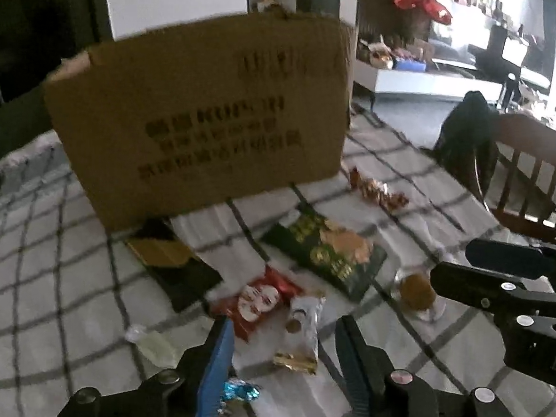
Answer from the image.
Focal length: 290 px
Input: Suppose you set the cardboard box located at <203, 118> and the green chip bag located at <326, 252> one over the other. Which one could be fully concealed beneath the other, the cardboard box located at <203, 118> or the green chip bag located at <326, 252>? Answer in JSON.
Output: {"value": "the green chip bag"}
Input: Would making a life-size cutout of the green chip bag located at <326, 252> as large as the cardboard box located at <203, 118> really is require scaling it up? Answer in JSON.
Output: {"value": "yes"}
